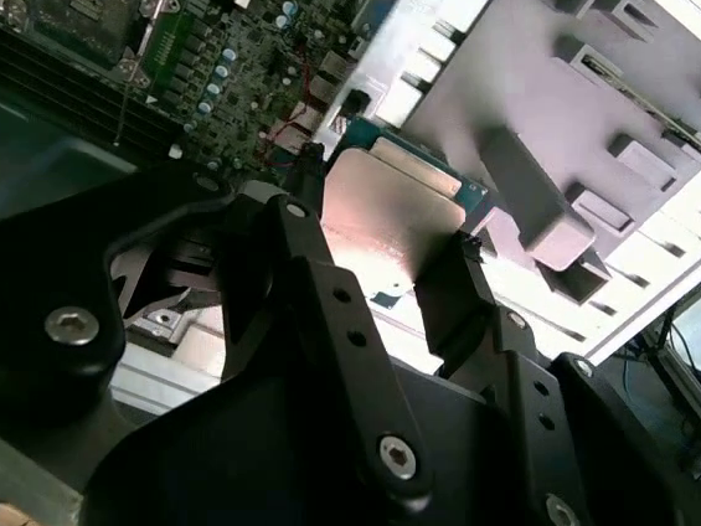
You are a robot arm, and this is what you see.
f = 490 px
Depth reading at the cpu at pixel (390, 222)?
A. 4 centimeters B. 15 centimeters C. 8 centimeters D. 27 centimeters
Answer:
B
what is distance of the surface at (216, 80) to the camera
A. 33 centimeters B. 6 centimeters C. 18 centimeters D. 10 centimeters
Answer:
A
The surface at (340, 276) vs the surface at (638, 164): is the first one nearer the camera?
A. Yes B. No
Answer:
A
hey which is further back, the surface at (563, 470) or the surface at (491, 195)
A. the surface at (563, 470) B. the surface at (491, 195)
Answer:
B
